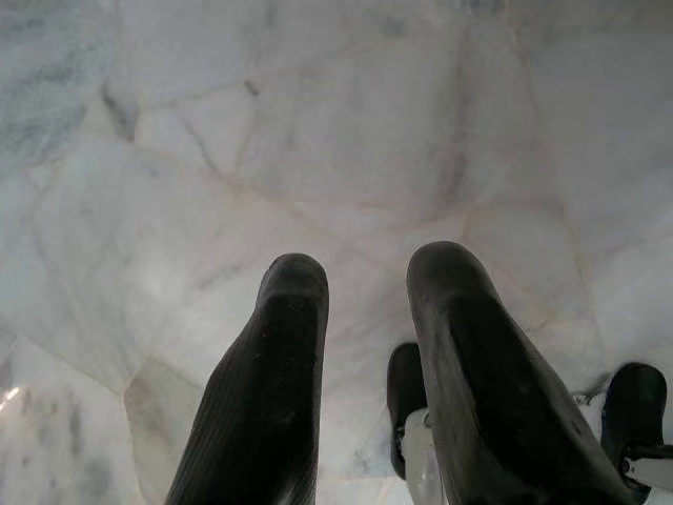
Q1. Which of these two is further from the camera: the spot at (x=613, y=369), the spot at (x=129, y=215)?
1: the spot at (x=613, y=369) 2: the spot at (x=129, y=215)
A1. 2

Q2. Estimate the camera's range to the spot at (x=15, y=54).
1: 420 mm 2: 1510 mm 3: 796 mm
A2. 3

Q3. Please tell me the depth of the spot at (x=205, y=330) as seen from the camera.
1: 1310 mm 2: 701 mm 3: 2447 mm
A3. 2

